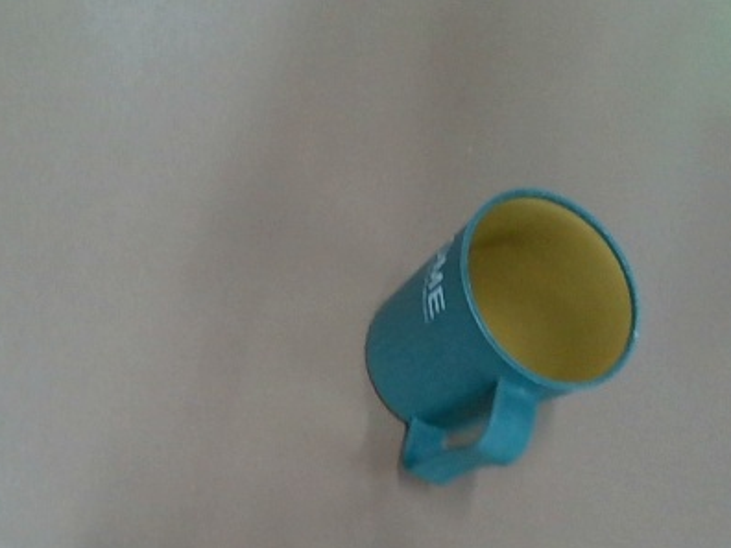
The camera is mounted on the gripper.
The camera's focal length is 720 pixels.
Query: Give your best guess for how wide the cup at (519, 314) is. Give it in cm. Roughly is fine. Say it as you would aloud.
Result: Seven centimetres.
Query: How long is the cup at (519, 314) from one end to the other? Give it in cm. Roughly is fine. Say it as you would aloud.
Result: Twelve centimetres.
